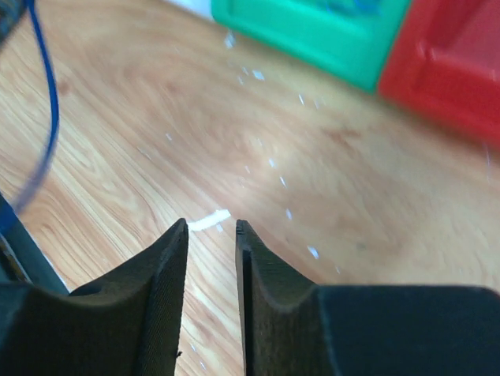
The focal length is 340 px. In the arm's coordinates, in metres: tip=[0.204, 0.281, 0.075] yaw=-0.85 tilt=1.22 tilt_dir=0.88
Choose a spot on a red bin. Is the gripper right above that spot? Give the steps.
Red bin: at (474, 71)
Going straight down, the gripper lands at: (258, 248)
Error right in the image: about 0.112 m
Error up in the image: about 0.060 m
Image right, in the arm's axes = (cos(yaw), sin(yaw)) = (cos(-0.85), sin(-0.85)) = (0.660, -0.751)
Image up, in the arm's axes = (-sin(yaw), cos(yaw)) = (0.751, 0.660)
Move = error right * image right + error up * image up = 0.112 * (0.660, -0.751) + 0.060 * (0.751, 0.660) = (0.119, -0.045) m
Target = tip + move = (0.204, 0.281) + (0.119, -0.045) = (0.323, 0.236) m
Distance to move = sqrt(0.119^2 + (-0.045)^2) = 0.127 m
Lined up (within 0.02 m)? 0.127 >= 0.02, so no
